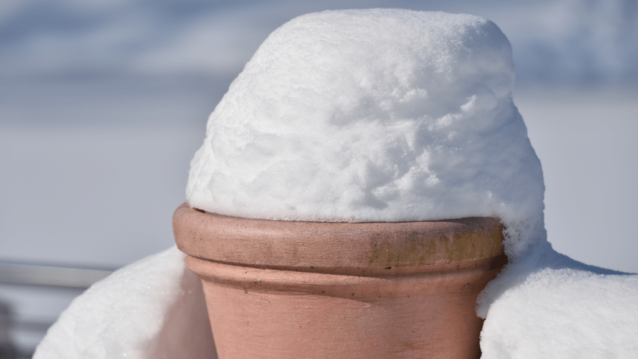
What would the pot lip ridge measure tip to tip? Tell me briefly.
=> Around 30.2 cm long.
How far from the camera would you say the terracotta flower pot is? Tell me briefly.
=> About 61.6 cm.
